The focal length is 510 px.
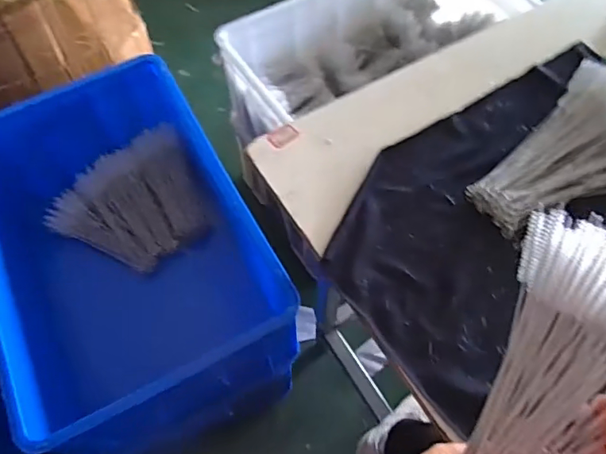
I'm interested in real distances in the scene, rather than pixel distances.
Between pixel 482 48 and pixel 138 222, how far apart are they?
2.270 feet

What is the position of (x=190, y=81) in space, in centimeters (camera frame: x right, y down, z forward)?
(-35.9, -46.2, 163.1)

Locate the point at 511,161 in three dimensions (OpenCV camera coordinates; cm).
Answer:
(24.1, -7.5, 60.3)

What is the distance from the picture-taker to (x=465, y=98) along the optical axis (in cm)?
66.5

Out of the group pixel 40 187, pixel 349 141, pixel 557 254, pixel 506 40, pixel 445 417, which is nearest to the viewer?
pixel 557 254

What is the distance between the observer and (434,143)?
0.646m

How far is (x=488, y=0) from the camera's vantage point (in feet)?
3.589

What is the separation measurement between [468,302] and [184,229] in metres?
0.636

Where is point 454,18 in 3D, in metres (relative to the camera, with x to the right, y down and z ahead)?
(0.340, -0.468, 1.177)

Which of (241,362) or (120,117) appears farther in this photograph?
(120,117)

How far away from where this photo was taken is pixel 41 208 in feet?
3.284

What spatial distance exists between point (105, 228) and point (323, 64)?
602 millimetres

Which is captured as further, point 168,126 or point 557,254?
point 168,126

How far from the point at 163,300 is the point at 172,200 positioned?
21.1 centimetres

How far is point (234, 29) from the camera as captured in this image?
1.053 meters

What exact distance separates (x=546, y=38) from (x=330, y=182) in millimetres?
391

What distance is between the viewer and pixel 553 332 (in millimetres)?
358

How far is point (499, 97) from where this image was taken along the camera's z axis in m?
0.682

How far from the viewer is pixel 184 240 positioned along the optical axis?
101.3cm

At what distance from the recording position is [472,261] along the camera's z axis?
1.828ft

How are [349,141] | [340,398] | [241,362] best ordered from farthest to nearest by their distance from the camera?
1. [340,398]
2. [241,362]
3. [349,141]

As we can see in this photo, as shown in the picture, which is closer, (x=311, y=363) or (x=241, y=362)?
(x=241, y=362)

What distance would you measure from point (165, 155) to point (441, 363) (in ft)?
2.465
